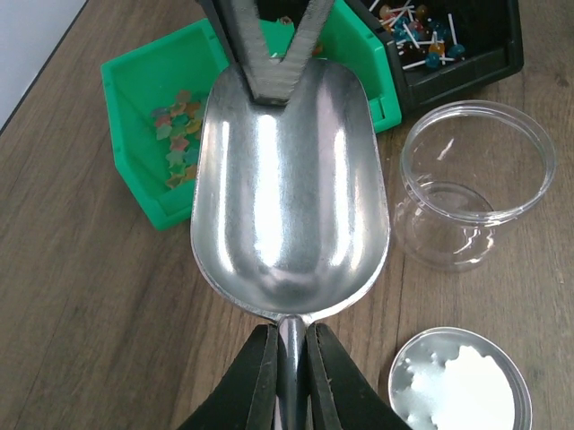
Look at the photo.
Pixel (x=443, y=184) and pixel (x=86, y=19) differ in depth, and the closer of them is pixel (x=443, y=184).
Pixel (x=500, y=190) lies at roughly 30 centimeters from the camera.
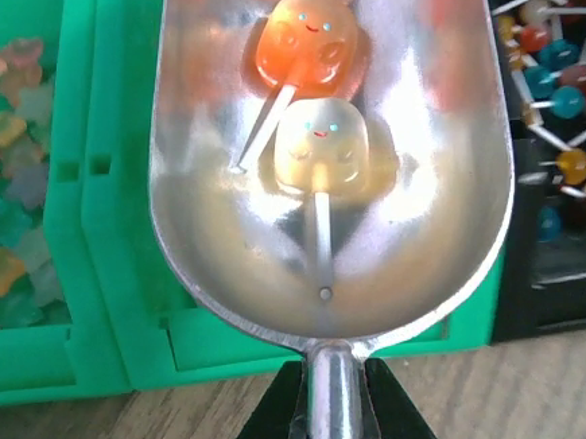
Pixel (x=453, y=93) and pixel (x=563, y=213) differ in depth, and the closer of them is pixel (x=453, y=93).
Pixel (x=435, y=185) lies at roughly 11 centimeters from the camera.
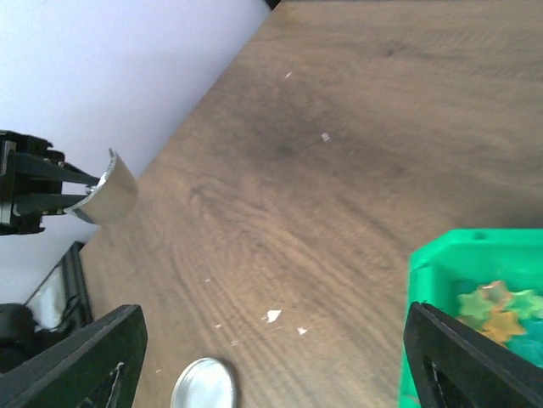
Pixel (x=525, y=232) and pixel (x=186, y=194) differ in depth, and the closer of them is pixel (x=525, y=232).
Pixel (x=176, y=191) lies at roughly 60 centimeters from the camera.
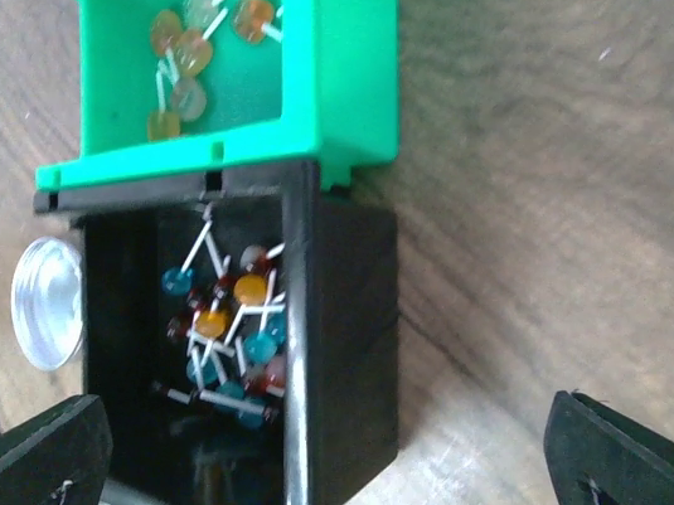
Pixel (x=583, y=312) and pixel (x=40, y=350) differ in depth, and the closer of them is pixel (x=583, y=312).
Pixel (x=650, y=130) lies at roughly 16 centimeters from the camera.
